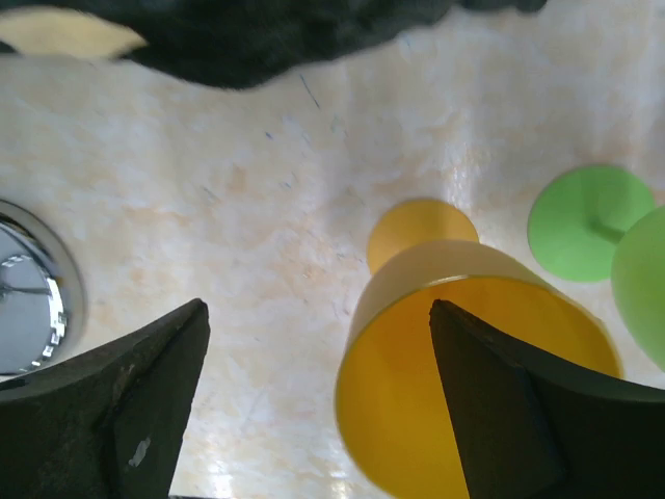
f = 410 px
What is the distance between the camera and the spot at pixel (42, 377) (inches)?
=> about 3 inches
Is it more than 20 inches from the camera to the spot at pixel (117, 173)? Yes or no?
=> no
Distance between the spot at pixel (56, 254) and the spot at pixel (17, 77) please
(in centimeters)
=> about 13 centimeters
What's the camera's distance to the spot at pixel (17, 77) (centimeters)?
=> about 28 centimeters
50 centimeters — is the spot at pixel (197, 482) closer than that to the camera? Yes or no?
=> yes
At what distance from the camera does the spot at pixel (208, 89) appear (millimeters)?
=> about 267 millimeters
